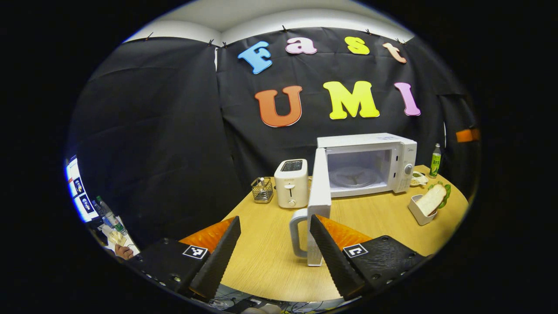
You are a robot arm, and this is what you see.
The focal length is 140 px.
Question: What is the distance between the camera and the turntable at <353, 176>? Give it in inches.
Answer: 22.8 inches from the camera.

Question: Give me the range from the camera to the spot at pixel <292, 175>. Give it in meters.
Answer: Its depth is about 0.461 meters.

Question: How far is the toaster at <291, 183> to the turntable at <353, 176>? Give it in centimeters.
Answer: My estimate is 33.0 centimeters.

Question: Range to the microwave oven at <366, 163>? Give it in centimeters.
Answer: I'd estimate 63.4 centimeters.

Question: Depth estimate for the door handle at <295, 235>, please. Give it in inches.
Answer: It's 7.7 inches away.

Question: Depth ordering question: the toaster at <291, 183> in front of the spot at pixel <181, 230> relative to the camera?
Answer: yes

